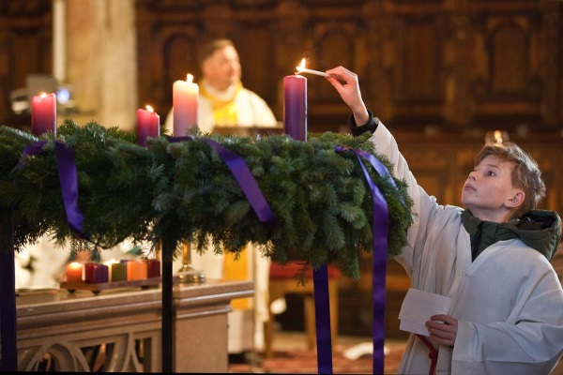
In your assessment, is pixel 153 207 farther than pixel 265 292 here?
No

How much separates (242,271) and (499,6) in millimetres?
3873

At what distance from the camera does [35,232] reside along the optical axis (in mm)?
4491

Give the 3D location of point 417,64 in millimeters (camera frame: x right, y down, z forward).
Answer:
(1118, -1017, 14819)

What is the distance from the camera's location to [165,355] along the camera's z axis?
451 centimetres

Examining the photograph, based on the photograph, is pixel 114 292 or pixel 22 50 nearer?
pixel 114 292

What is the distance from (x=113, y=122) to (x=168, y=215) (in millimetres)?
11727

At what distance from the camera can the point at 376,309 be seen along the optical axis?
12.9ft

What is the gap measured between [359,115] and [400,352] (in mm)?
7689

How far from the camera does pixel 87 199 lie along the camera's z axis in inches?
153

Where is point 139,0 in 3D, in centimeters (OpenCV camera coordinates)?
(-124, -164, 1570)

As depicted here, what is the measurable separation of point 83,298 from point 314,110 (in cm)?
904

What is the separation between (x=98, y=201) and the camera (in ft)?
12.6

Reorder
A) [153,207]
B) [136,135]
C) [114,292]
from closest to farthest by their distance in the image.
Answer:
[153,207]
[136,135]
[114,292]

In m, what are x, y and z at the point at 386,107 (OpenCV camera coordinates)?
(0.87, -0.66, 14.88)

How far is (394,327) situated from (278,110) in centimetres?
244

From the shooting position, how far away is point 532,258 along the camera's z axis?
17.1 feet

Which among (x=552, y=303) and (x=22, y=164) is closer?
(x=22, y=164)

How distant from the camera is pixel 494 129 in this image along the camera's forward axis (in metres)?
14.4

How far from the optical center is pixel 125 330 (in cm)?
642

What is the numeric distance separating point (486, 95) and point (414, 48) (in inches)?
28.5

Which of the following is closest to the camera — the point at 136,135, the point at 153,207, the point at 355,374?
the point at 153,207

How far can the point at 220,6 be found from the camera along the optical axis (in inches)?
606
